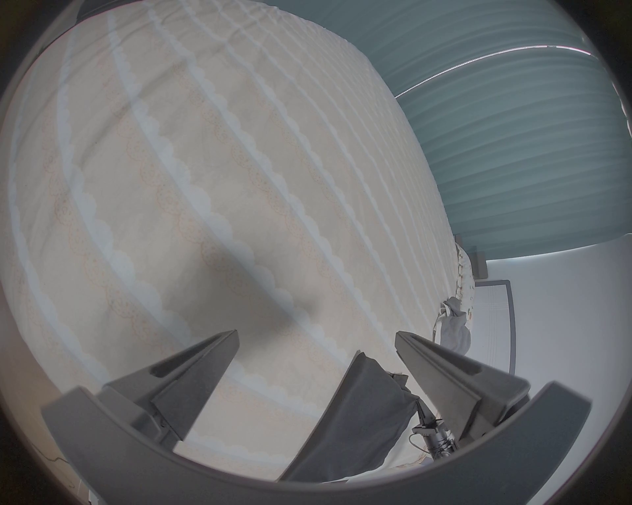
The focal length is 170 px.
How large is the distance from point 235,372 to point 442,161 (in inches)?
64.33

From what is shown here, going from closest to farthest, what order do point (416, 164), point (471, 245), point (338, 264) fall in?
point (338, 264) < point (416, 164) < point (471, 245)

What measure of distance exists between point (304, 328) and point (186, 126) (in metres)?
0.229

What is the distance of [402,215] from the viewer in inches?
14.66

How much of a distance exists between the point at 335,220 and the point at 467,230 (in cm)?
177.8

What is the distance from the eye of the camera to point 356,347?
0.218 metres

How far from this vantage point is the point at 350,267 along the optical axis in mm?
223

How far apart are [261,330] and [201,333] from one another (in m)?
0.051

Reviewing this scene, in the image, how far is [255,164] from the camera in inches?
6.01

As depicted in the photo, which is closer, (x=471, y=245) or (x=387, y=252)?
(x=387, y=252)

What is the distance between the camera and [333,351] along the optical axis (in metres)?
0.191

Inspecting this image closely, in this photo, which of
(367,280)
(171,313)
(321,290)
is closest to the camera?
(171,313)

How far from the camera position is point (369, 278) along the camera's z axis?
250 millimetres

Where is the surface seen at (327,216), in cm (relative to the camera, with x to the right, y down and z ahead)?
(1.6, -4.4, 20.7)

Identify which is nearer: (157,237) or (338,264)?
(157,237)

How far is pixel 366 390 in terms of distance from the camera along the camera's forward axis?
200mm

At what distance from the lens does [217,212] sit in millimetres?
128

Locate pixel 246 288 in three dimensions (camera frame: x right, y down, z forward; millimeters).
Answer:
(-58, 30, 137)

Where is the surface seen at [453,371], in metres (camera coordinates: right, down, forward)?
(0.051, 0.044, 0.044)

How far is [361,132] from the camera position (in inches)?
11.99

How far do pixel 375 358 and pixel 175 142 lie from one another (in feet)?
1.231

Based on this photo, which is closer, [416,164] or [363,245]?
[363,245]

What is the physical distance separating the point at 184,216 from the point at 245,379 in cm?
14.5
